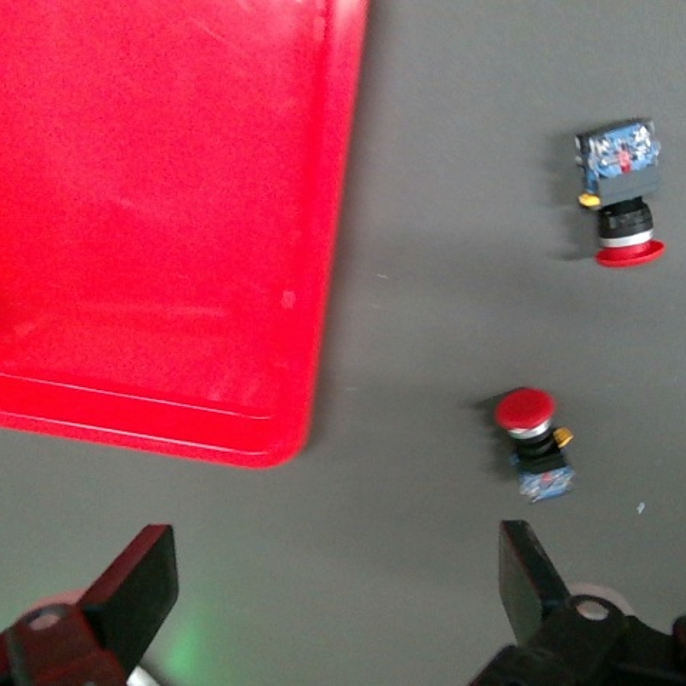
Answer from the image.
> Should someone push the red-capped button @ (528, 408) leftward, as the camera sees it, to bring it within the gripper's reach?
yes
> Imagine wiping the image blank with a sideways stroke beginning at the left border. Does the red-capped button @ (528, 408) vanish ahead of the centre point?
no
